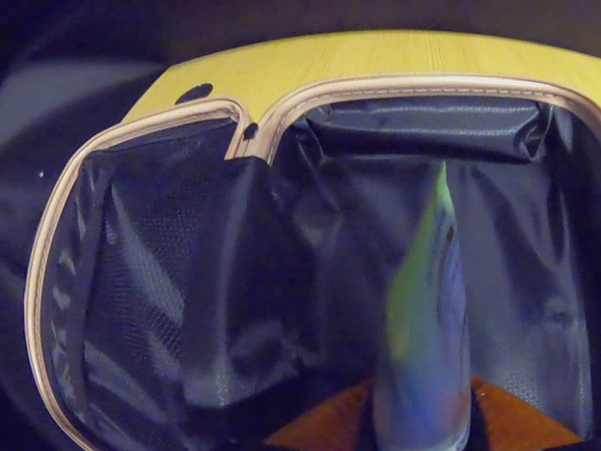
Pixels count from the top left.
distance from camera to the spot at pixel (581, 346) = 117 millimetres.
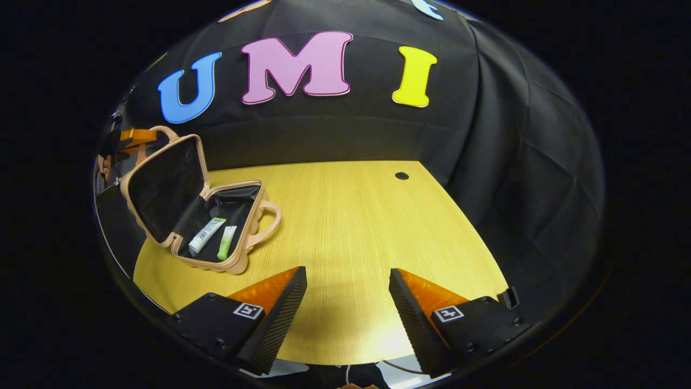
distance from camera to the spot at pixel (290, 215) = 474 millimetres.
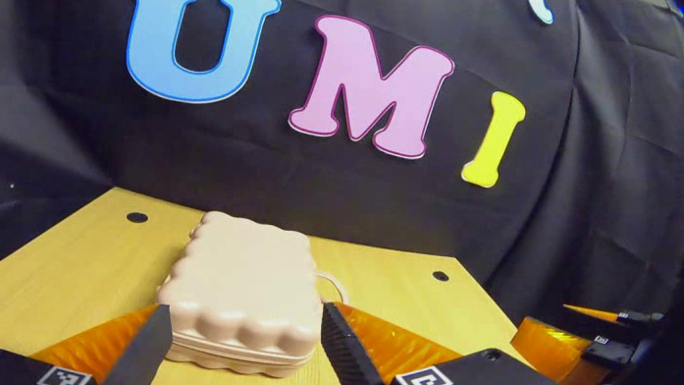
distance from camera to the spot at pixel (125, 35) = 485 millimetres.
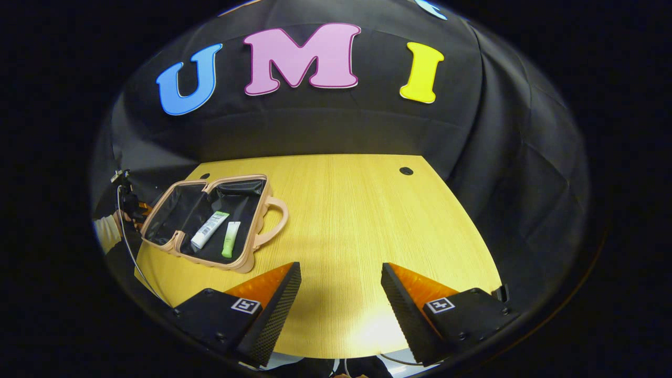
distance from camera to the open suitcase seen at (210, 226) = 357 millimetres.
